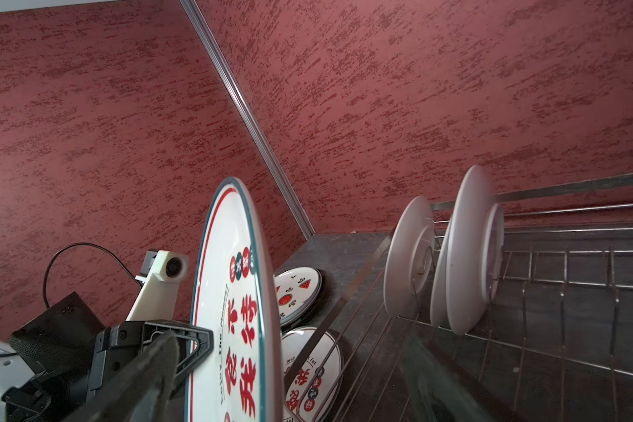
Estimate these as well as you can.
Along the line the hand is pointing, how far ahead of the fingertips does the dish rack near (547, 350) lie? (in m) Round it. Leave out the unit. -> 0.11
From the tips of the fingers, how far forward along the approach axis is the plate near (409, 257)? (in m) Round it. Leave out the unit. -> 0.20
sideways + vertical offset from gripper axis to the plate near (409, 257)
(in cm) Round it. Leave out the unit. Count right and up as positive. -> 17, -12
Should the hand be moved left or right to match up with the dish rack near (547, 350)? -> right
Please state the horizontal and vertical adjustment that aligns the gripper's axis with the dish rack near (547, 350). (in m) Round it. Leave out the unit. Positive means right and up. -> 0.30, -0.17
